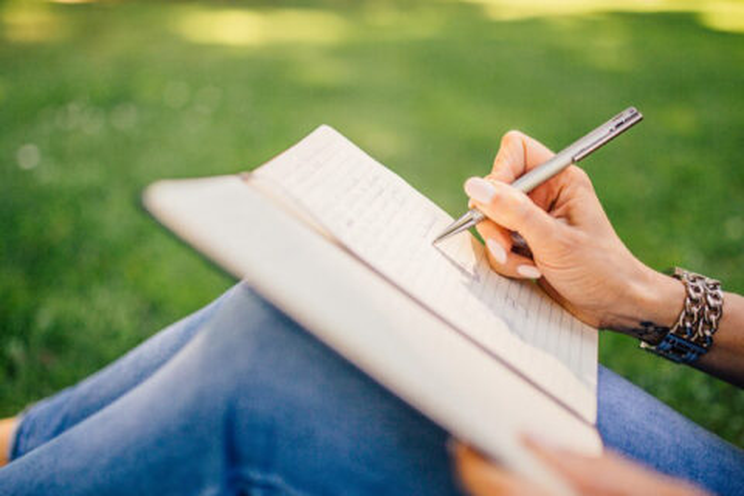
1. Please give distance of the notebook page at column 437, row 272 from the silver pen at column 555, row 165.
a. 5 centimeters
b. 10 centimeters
b. 10 centimeters
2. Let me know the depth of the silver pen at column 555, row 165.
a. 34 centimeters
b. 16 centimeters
a. 34 centimeters
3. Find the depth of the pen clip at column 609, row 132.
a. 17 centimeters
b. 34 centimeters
b. 34 centimeters
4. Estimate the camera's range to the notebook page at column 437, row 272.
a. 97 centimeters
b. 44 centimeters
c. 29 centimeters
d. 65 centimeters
c. 29 centimeters
